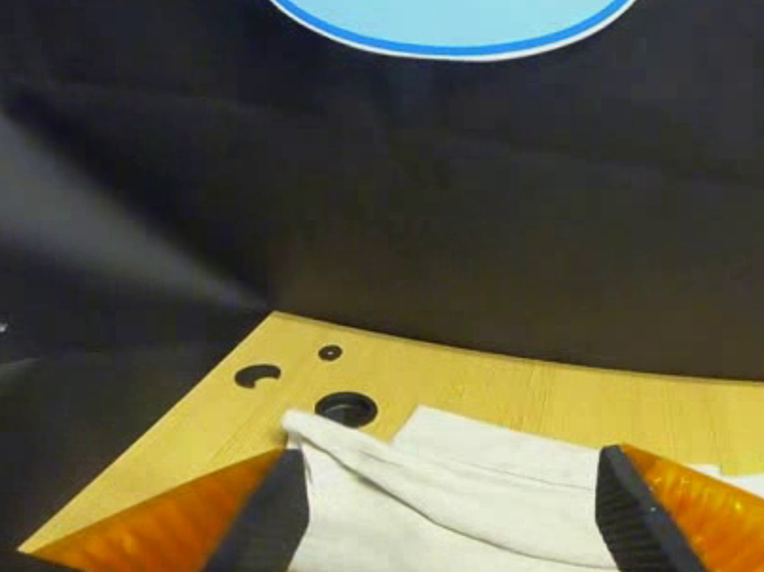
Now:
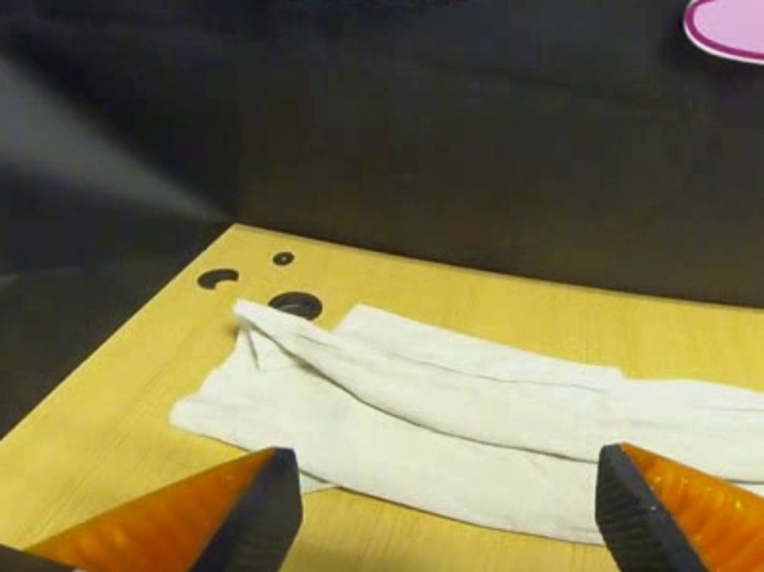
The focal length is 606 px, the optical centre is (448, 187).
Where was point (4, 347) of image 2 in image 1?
[21, 432]
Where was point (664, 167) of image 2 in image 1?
out of view
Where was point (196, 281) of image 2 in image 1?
[233, 378]
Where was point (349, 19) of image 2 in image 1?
[412, 86]
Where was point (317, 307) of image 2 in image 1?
[371, 409]
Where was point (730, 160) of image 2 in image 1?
out of view
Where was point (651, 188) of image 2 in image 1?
[751, 269]
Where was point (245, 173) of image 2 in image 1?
[287, 256]
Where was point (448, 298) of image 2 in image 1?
[521, 394]
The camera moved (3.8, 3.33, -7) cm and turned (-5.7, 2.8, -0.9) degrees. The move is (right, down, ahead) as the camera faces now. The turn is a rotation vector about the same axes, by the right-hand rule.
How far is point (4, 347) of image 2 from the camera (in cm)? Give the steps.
In image 1: (21, 432)
Lens distortion: too large to triangulate
Depth ≈ 60.3 cm
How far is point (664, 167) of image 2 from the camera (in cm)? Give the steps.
In image 1: out of view, so can't triangulate
Depth ≈ 51.7 cm
